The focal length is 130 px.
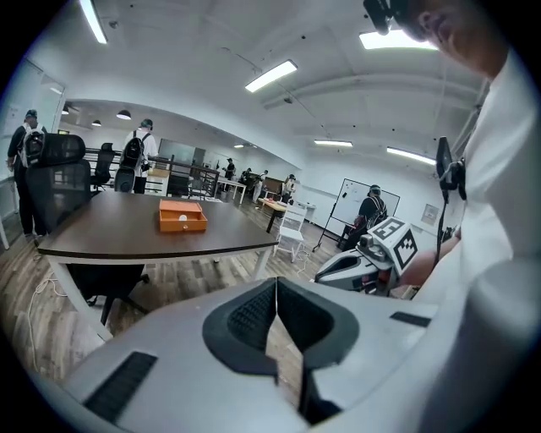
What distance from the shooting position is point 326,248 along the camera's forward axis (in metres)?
3.195

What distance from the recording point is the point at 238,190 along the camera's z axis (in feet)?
18.347

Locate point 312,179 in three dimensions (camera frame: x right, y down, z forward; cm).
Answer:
(172.6, -153.2, 521.7)

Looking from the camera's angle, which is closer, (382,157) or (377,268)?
(377,268)

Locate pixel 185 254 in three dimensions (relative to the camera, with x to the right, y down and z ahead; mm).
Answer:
(-362, 166, 462)

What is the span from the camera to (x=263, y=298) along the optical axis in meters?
0.085

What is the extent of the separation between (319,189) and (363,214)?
332.7cm

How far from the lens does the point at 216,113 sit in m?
2.777

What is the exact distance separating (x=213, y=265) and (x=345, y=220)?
263.0 centimetres

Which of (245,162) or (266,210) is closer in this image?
(266,210)

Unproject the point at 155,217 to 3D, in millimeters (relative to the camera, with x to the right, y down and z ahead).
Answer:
(-669, 14, 579)

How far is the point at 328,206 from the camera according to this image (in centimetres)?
474.0

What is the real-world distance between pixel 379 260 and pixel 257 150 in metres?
6.124

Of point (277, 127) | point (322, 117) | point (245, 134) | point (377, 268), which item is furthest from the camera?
point (277, 127)

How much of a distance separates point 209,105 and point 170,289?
404.9cm

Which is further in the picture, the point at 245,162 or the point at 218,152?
the point at 245,162

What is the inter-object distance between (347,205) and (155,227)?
9.955 ft

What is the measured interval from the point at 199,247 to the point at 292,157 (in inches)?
209.08

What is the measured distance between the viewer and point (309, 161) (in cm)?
530.4

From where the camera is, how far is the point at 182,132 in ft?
12.814

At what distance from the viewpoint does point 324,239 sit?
3.785 m

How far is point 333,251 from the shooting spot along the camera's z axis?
3093 millimetres

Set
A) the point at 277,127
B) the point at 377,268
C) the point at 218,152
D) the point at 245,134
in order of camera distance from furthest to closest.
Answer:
the point at 218,152 → the point at 277,127 → the point at 245,134 → the point at 377,268
